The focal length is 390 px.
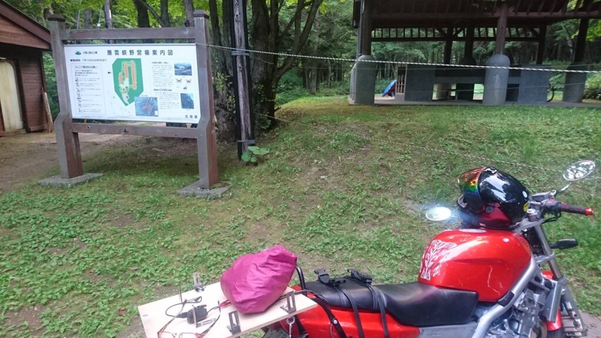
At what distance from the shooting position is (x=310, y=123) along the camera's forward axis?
739 cm

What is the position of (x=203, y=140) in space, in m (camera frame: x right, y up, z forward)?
(-1.35, 0.40, 5.39)

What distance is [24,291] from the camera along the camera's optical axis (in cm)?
325

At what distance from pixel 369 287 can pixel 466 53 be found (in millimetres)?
15082

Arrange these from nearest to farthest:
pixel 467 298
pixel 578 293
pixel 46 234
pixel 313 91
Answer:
pixel 467 298, pixel 578 293, pixel 46 234, pixel 313 91

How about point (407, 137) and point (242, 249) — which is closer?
point (242, 249)

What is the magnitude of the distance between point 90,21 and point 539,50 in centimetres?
1773

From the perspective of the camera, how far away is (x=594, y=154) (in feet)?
16.6

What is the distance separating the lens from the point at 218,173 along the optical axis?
19.6ft

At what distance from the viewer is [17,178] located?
21.2ft

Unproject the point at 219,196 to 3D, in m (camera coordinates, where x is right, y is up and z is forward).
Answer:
(-1.10, -0.37, 5.27)

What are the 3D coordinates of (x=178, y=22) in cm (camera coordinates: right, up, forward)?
(-779, 936, 2455)

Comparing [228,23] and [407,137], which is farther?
[228,23]

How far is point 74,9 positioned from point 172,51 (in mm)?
11257

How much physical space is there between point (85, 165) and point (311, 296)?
21.7ft

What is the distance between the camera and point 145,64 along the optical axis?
219 inches

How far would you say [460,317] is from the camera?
6.36 feet

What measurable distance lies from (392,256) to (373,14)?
8939mm

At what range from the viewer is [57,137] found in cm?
609

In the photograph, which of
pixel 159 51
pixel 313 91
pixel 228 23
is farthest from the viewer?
pixel 313 91

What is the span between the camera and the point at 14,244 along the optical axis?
3979 millimetres

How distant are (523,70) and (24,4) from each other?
19.8m
